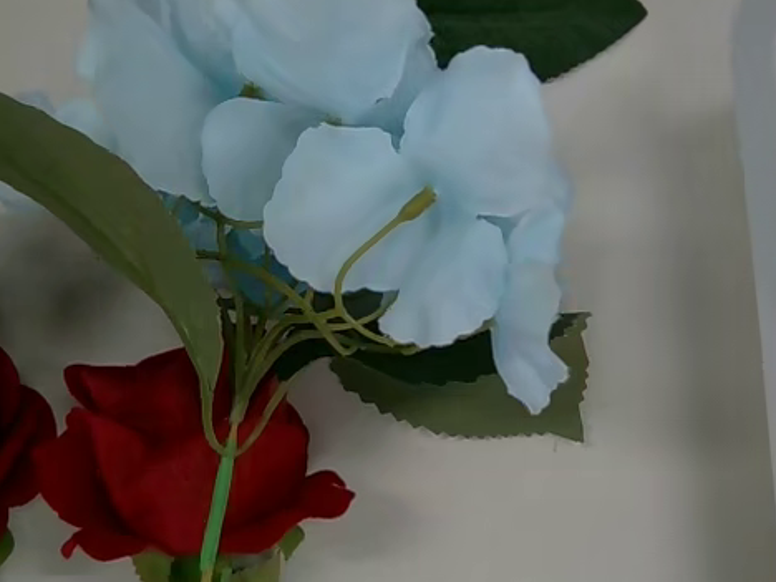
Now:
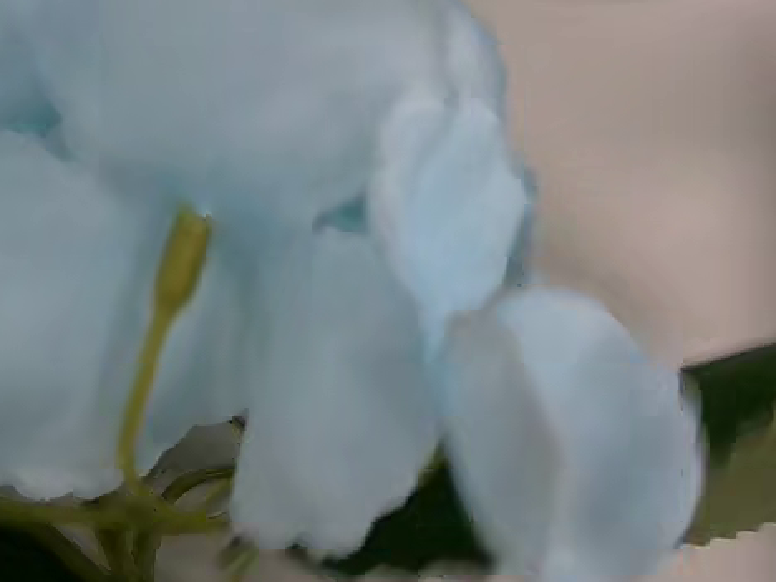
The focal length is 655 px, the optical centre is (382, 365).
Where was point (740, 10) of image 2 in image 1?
[614, 85]
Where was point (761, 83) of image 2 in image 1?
[634, 132]
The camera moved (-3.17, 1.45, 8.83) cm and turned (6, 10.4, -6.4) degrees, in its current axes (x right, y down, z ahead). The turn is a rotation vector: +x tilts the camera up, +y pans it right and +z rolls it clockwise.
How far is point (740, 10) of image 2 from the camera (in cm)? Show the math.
In image 1: (614, 85)
Lens distortion: small
With the camera's turn undone = (614, 85) rotated by (-6, -10.4, 6.4) degrees = (505, 193)
Disparity in x = 505 - 740 = -235 px
Pixels from centre = 505 - 382 = 123 px
Depth = (focal length * move right - pixels from centre * move ahead) / disparity = (655 * (-3.17) - 123 * 8.83) / (-235) = (-2076.35 - 1086.09) / (-235) = -3162.44 / (-235) = 13.5 cm
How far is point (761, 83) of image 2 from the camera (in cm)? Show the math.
In image 1: (634, 132)
Lens distortion: small
With the camera's turn undone = (634, 132) rotated by (-6, -10.4, 6.4) degrees = (519, 237)
Disparity in x = 519 - 761 = -242 px
Pixels from centre = 519 - 382 = 137 px
Depth = (focal length * move right - pixels from centre * move ahead) / disparity = (655 * (-3.17) - 137 * 8.83) / (-242) = (-2076.35 - 1209.71) / (-242) = -3286.06 / (-242) = 13.6 cm
